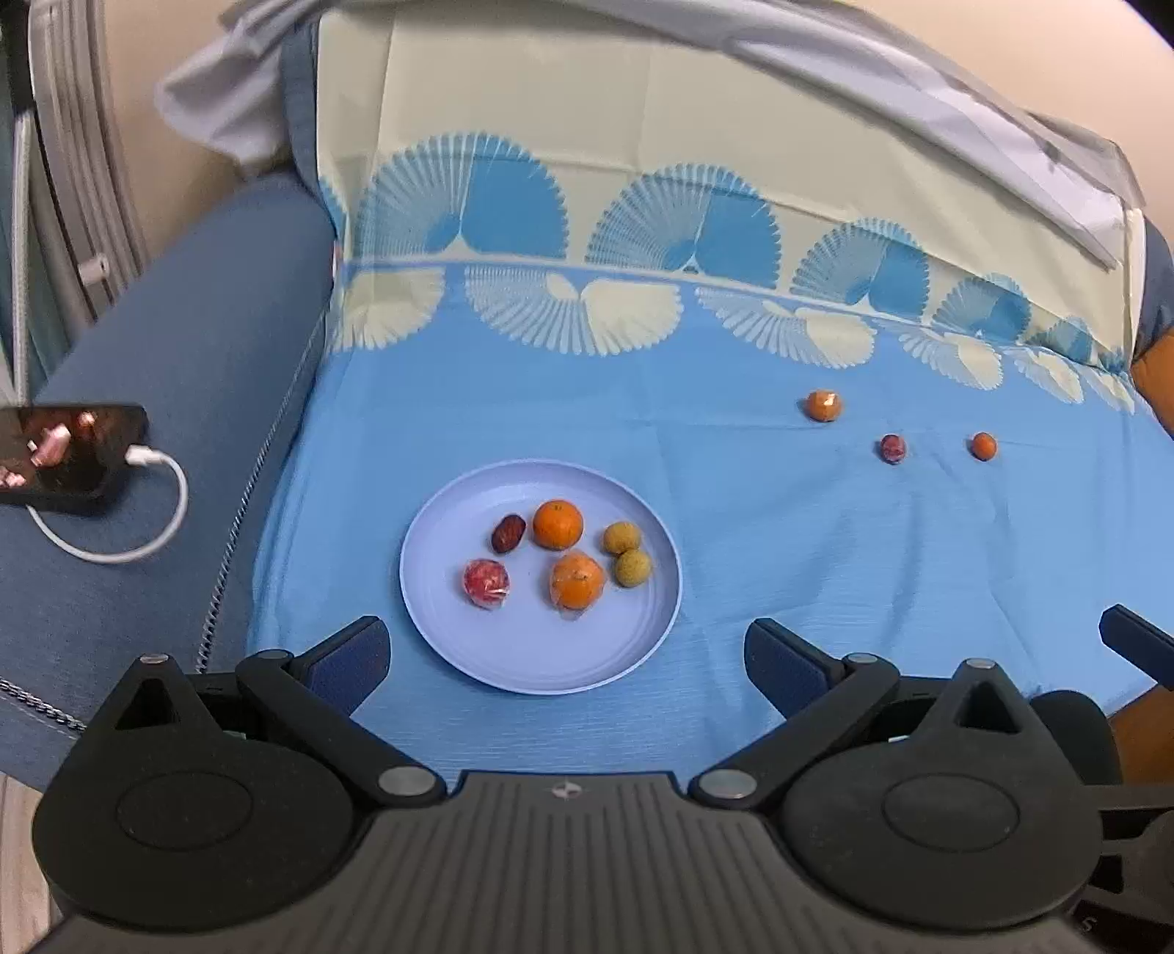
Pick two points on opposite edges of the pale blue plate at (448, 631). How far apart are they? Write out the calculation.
True size ≈ 20.1 cm
Opposite edges: (398, 577), (679, 577)
Size in the image = 679 - 398 = 281 px
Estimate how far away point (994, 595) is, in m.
0.412
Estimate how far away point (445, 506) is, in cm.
41.6
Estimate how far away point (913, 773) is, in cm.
5.4
